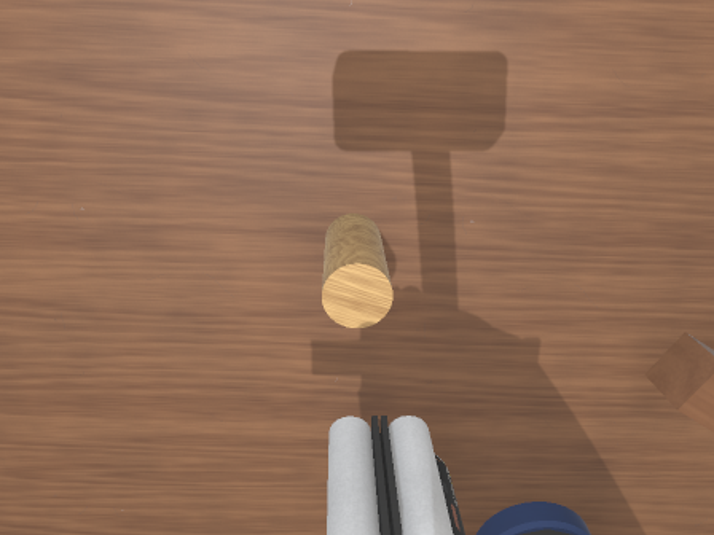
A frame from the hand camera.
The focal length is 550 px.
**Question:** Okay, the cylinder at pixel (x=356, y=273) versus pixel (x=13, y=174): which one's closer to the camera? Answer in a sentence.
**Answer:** For the cylinder at pixel (x=356, y=273) versus pixel (x=13, y=174), closer to the camera is the cylinder at pixel (x=356, y=273).

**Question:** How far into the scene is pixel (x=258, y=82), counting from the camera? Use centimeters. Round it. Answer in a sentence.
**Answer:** Relative to the camera, pixel (x=258, y=82) sits at a depth of 29 cm.

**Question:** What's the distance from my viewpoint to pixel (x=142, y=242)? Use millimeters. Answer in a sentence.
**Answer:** Seen from the camera, pixel (x=142, y=242) lies at a depth of 326 mm.

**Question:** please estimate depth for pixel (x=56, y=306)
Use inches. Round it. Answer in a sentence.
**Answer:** The estimated depth of pixel (x=56, y=306) from the camera is 13 in.

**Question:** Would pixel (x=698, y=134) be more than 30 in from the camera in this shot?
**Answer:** no

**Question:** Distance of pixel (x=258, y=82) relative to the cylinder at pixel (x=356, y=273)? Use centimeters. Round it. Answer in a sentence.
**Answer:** The straight-line distance between the cylinder at pixel (x=356, y=273) and pixel (x=258, y=82) is 12 cm.

